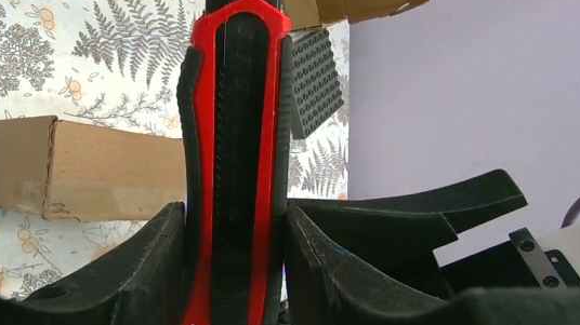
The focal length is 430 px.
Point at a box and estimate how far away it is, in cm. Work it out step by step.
Position in the image: (55, 170)
Opposite edges: (81, 220), (86, 124)
Apparent size = √((86 - 81)² + (220 - 124)²) = 96 px
Physical size ≈ 5.8 cm
Depth = focal length · physical size / apparent size = 430 · 5.8 / 96 = 26.0 cm
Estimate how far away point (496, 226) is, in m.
0.655
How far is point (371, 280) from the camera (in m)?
0.082
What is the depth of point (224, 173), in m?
0.126
